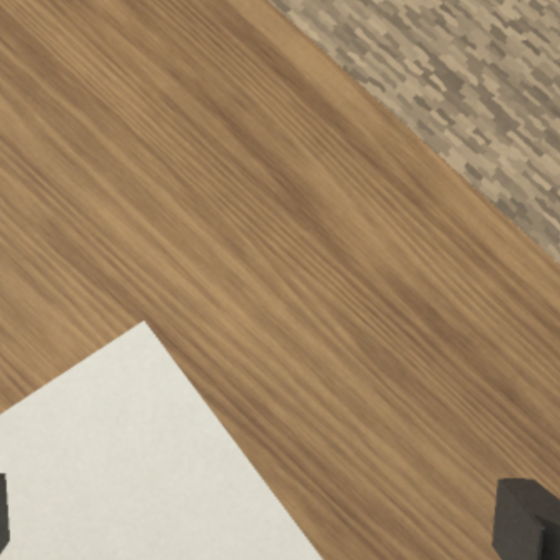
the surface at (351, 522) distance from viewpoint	22.5cm
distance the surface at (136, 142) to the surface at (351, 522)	15.5cm
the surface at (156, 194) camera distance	25.5cm
